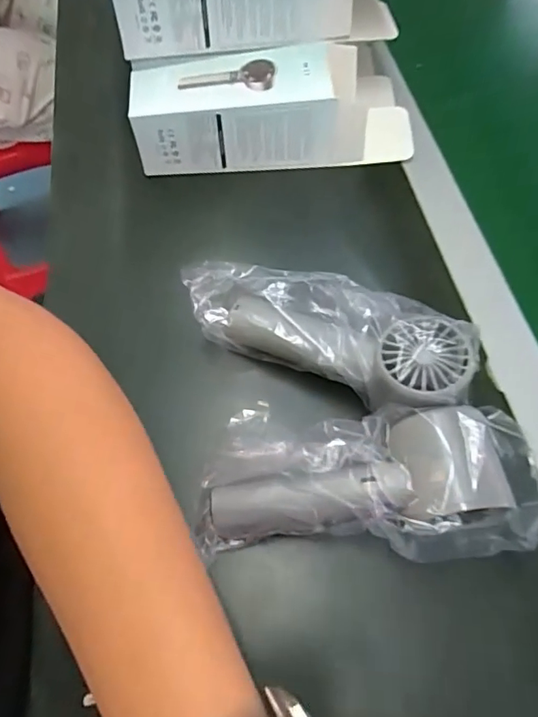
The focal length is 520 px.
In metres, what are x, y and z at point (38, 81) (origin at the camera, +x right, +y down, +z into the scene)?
(-0.377, -0.452, 0.843)

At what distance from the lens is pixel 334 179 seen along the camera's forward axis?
1.524 ft

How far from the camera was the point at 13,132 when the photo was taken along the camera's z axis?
0.874 meters

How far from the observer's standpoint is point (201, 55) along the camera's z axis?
0.420 metres

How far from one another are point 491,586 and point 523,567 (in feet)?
0.067

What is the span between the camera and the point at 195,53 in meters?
0.421

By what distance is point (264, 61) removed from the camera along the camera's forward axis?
420mm

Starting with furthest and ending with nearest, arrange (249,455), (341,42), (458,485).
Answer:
1. (341,42)
2. (249,455)
3. (458,485)

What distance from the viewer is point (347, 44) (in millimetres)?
438

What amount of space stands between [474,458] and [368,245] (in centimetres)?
32.2

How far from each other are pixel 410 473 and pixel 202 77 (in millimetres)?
347

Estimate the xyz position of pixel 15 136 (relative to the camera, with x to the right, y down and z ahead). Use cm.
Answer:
(-43.4, -38.1, 88.5)

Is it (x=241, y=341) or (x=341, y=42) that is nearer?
(x=241, y=341)

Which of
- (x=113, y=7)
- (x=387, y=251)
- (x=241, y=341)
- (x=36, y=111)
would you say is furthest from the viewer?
(x=36, y=111)

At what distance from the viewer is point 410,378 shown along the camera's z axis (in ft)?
0.934

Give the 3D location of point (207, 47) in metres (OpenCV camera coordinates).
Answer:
(-0.050, -0.254, 0.422)

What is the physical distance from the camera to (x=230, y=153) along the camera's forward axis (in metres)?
0.433

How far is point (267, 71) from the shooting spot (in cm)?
41.5

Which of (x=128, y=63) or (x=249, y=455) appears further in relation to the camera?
(x=128, y=63)

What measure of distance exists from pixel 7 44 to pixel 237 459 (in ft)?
2.881

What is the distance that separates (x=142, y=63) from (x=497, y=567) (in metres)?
0.447

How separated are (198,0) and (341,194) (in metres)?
0.194
